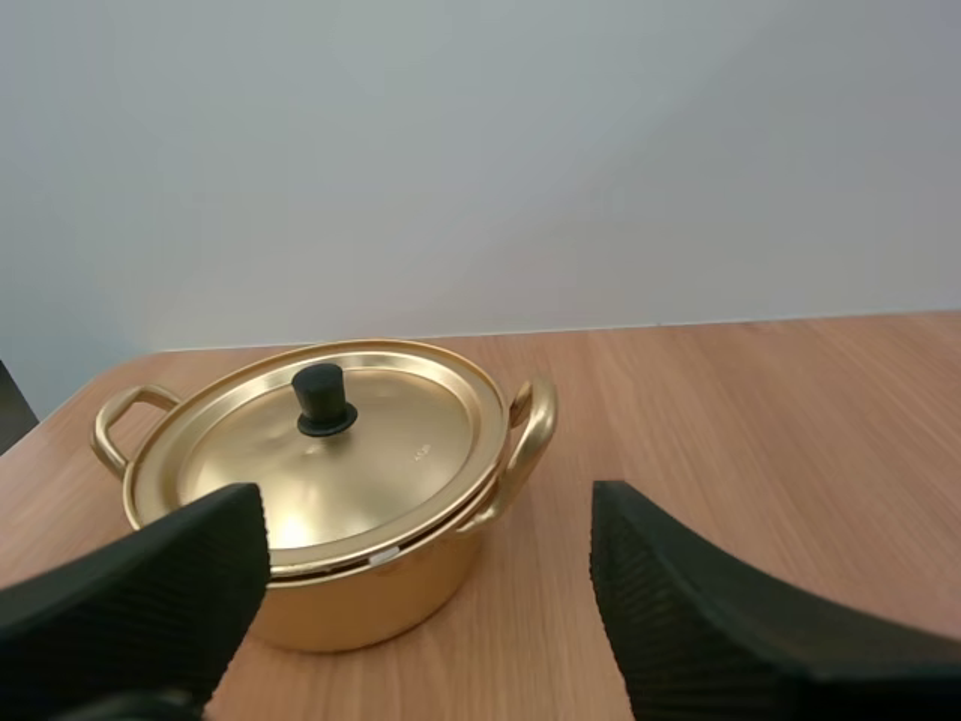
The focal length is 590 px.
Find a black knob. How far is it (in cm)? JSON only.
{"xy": [328, 413], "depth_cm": 25.7}
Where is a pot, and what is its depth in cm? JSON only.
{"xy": [371, 443], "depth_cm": 25.5}
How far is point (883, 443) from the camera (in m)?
0.346
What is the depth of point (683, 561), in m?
0.080
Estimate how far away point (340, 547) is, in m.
0.207
